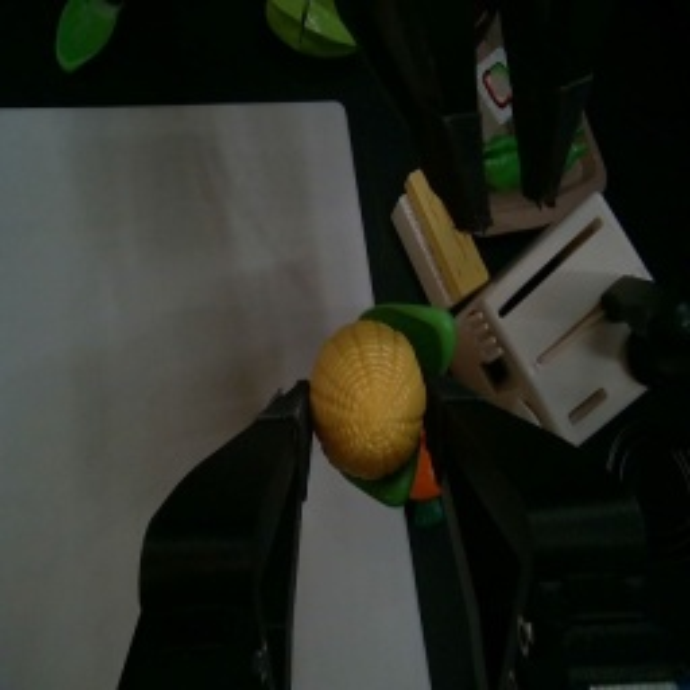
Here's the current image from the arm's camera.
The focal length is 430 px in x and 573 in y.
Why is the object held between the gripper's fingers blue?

The object held between the gripper's fingers is not blue; it is yellow with green leaf-like parts.

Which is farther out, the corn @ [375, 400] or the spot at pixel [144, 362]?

The spot at pixel [144, 362] is the farther one.

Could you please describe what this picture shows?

The picture shows a dimly lit view of a black gripper holding a toy corn cob at the edge of a pale board, with a wooden block-like holder and other toy items on a dark surface nearby.

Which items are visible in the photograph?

Visible items include a toy corn cob, black gripper fingers, a pale board, a light-coloured slotted block, a yellow and cream piece beside it, an orange object, several green objects and a tan tray.

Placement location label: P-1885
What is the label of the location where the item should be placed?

The placement location label is P-1885.

